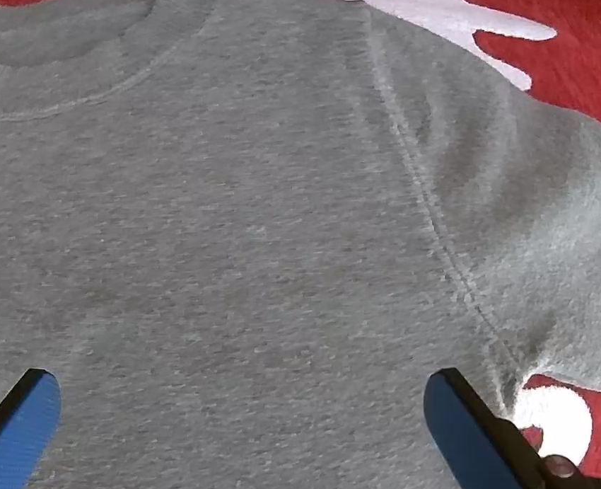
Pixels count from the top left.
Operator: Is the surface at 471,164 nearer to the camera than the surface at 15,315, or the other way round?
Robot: the surface at 15,315
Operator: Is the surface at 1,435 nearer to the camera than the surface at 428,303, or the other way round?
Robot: the surface at 1,435
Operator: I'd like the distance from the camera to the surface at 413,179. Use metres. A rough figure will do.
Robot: 0.20 m
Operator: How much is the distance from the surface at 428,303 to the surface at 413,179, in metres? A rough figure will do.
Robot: 0.06 m
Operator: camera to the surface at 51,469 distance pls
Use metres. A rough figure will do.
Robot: 0.15 m
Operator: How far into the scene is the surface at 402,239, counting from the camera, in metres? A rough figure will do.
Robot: 0.19 m
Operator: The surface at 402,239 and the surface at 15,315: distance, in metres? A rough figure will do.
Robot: 0.18 m
